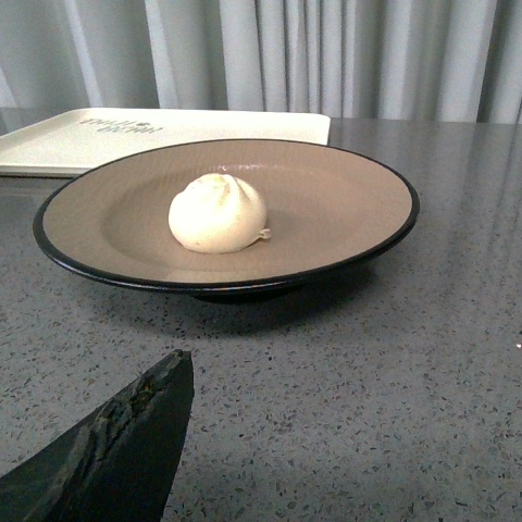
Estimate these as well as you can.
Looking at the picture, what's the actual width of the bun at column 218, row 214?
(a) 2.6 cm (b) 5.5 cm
b
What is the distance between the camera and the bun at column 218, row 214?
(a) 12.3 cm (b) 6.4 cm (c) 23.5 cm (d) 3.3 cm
c
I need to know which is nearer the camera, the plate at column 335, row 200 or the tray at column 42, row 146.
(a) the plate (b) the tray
a
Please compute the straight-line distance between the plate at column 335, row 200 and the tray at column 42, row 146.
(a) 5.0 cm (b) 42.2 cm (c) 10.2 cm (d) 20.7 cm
b
